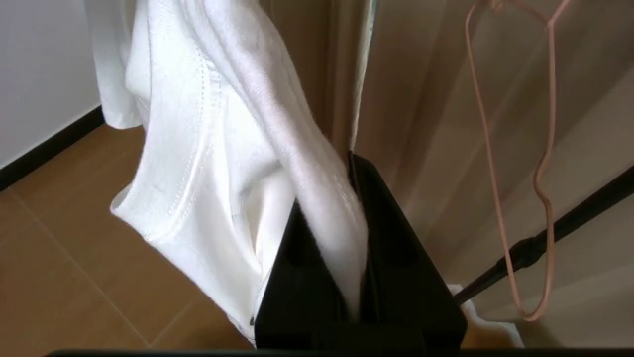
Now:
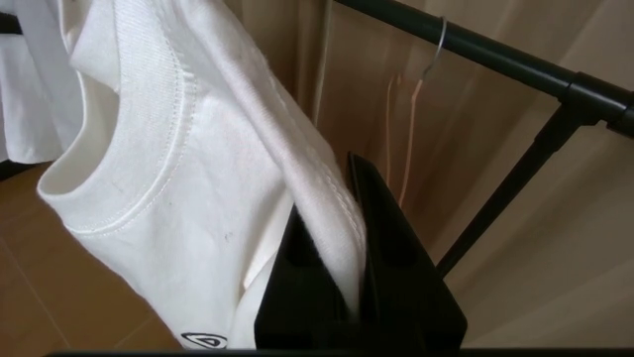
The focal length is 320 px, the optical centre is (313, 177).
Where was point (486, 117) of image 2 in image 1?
[591, 48]
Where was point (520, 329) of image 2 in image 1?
[601, 285]
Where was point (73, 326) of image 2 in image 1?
[127, 307]
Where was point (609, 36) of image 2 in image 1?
out of view
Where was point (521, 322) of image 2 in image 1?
[603, 278]
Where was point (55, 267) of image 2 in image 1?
[98, 252]
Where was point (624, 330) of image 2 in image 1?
out of view
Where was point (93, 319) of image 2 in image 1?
[144, 299]
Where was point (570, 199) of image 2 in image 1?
out of view
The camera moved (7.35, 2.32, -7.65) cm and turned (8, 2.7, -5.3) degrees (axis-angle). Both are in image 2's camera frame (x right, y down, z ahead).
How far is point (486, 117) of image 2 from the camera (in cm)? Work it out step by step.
In image 1: (591, 48)
Lens distortion: too large to triangulate
Depth: about 53.2 cm
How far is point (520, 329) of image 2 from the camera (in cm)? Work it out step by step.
In image 1: (601, 285)
Lens distortion: too large to triangulate
Depth: about 73.1 cm
